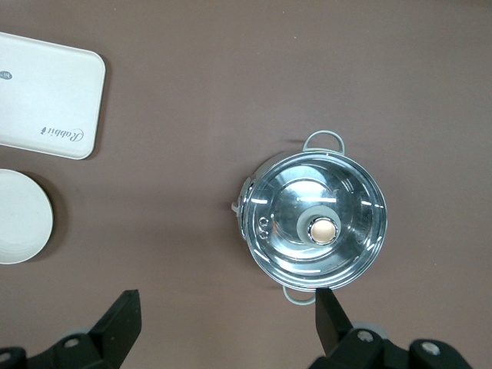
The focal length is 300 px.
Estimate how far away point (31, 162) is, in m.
0.620
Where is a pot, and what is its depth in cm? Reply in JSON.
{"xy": [310, 209], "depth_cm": 47.3}
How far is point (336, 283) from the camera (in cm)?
52.2
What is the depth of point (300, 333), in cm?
65.6
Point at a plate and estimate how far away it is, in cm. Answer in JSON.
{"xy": [26, 211], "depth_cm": 62.3}
